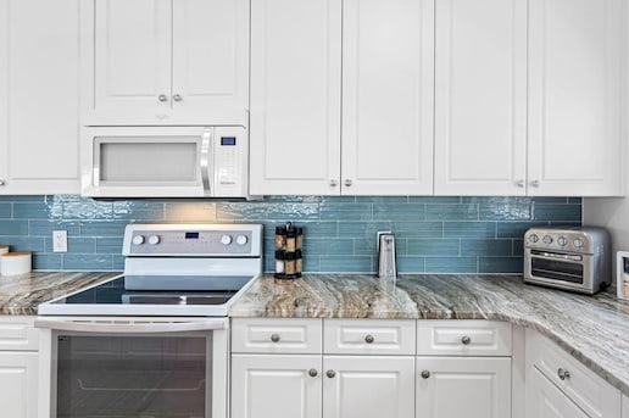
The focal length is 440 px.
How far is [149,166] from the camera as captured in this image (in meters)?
2.09

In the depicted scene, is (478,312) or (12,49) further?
(12,49)

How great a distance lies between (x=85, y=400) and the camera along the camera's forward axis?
5.88 ft

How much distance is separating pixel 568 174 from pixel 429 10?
3.26 feet

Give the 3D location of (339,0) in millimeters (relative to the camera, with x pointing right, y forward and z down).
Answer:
(117, 1995, -966)

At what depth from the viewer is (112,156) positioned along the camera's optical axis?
209 centimetres

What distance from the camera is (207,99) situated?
6.78ft

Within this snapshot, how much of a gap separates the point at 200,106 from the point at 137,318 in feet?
3.16

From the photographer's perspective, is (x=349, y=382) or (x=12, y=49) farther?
(x=12, y=49)

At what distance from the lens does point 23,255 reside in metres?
2.42

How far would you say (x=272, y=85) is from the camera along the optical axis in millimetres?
2039

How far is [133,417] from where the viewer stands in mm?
1766

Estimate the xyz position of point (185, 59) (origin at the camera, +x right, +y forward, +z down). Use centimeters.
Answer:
(-60, 207, -70)

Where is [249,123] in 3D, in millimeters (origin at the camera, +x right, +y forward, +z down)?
(-300, 2053, -399)

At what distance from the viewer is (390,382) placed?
1728 mm

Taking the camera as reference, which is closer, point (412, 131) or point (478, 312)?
point (478, 312)

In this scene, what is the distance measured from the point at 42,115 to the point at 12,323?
950 millimetres

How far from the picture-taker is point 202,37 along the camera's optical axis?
2058mm

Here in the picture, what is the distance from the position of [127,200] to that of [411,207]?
60.2 inches

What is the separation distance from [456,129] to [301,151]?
0.72 metres

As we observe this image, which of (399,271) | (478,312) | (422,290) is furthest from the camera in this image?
(399,271)

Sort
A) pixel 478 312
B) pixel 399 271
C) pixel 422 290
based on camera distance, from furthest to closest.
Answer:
pixel 399 271
pixel 422 290
pixel 478 312

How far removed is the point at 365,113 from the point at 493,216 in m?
0.92
